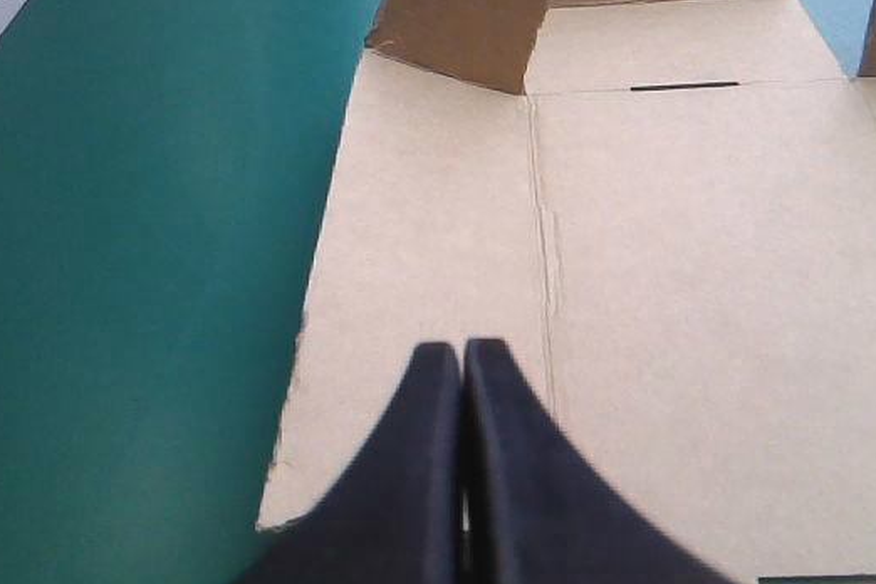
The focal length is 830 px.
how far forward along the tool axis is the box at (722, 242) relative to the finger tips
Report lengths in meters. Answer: Still 0.243 meters.
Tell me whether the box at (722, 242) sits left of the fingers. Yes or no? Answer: no
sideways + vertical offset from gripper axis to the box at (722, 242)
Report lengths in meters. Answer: Move the gripper 0.123 meters right and 0.088 meters down.
